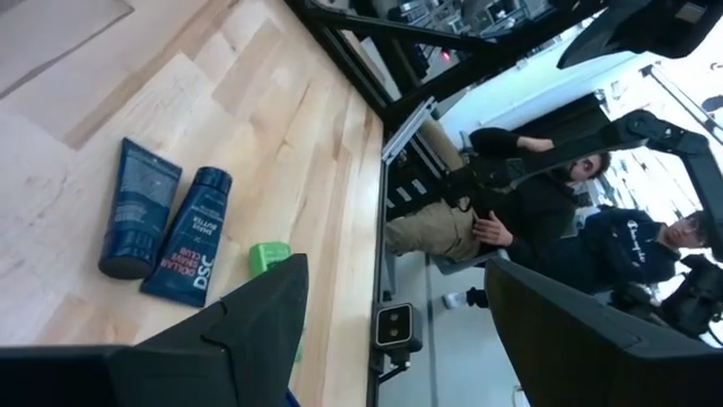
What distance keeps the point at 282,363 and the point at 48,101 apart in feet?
0.837

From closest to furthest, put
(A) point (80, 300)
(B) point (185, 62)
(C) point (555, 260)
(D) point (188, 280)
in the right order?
(A) point (80, 300), (D) point (188, 280), (B) point (185, 62), (C) point (555, 260)

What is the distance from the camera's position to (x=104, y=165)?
24.3cm

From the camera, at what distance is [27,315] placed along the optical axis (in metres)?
0.183

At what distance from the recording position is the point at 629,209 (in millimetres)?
2073

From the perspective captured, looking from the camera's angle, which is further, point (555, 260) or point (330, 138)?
point (555, 260)

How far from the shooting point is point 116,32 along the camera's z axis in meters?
0.291

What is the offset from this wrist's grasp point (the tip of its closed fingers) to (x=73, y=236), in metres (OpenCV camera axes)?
(-0.181, -0.001, 0.103)

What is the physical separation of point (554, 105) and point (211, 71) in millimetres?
4264

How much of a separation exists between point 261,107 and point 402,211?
50.2 centimetres

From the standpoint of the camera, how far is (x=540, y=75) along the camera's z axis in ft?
12.048

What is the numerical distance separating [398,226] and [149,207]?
118.1 centimetres

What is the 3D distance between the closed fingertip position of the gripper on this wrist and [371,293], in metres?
0.346

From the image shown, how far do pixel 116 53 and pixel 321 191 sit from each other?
0.237 metres

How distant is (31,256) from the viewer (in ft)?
0.635

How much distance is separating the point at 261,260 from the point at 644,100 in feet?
15.582

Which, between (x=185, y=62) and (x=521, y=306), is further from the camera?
(x=185, y=62)

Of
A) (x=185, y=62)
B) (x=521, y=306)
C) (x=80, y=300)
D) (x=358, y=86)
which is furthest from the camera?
(x=358, y=86)

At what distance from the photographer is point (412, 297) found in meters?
2.288

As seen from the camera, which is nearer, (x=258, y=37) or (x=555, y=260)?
(x=258, y=37)

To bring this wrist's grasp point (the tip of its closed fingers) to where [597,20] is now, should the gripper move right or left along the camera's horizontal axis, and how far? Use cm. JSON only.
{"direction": "right", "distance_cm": 13.4}

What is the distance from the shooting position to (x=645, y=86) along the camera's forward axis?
12.437 ft

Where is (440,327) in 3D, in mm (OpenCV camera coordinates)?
(500, 797, 2420)

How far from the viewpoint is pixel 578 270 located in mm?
1996

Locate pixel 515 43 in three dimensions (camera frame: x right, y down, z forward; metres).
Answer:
(0.239, -0.259, 0.575)

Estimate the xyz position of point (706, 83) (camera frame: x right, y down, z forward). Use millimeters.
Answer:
(3156, -1142, 3345)

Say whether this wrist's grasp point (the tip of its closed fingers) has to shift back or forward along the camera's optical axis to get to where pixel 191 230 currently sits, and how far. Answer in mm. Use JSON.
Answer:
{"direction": "forward", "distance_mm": 151}
